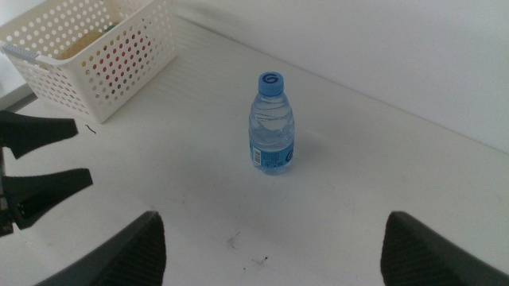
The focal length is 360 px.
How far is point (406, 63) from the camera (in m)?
0.573
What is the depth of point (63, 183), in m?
0.335
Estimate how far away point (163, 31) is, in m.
0.671
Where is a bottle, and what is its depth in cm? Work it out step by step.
Location: (273, 126)
Edge pixels: (249, 123), (294, 123)
Span in pixels = 294 − 249 = 45 px
Actual span ≈ 6.1 cm
Depth = focal length × actual span / span in pixels = 360 × 6.1 / 45 = 48.8 cm
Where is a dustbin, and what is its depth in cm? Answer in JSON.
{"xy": [95, 55], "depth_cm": 53.9}
